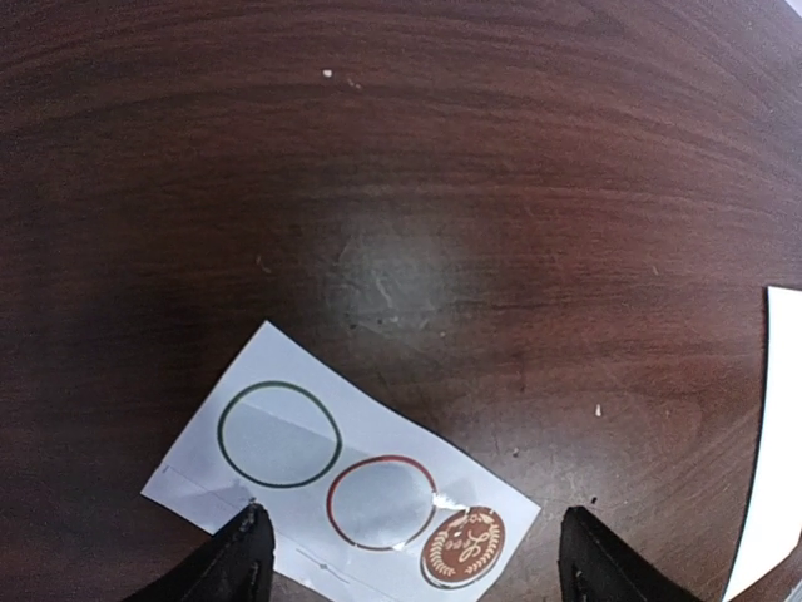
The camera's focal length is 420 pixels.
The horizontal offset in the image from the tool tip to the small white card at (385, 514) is 0.9 cm left.
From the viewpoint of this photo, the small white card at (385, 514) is 11.8 cm away.
